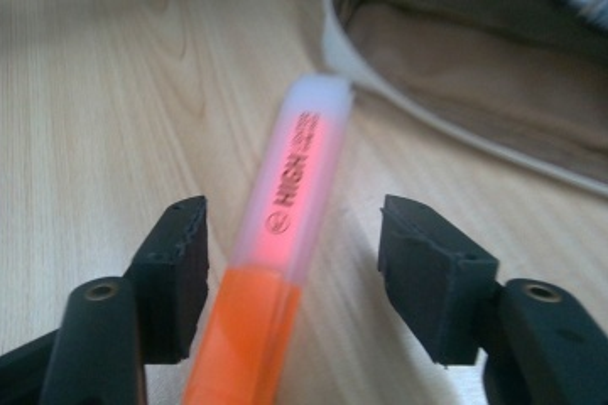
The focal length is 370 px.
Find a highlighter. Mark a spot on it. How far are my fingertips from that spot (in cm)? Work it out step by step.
Where the fingertips would meet: at (291, 223), depth ~ 11.2 cm
Highlighter: at (237, 367), depth ~ 9.8 cm
Ahead = object depth - fingertip depth = 9.8 - 11.2 = -1.4 cm
Right of the fingertips ~ -1.6 cm
Down from the fingertips ~ 3.8 cm
Total distance = sqrt(ahead**2 + right**2 + down**2) = sqrt((-1.4)**2 + (-1.6)**2 + 3.8**2) = 4.4 cm
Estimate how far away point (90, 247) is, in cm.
13.8
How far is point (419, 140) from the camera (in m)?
0.136
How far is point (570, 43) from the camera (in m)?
0.135
